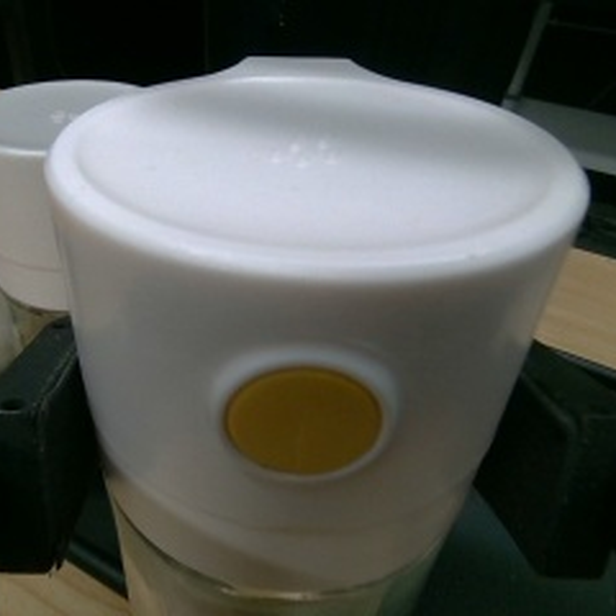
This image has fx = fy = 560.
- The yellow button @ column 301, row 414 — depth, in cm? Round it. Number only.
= 5
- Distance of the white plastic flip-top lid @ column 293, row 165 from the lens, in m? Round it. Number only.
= 0.05
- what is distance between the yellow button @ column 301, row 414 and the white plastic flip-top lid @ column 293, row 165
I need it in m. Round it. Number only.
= 0.02
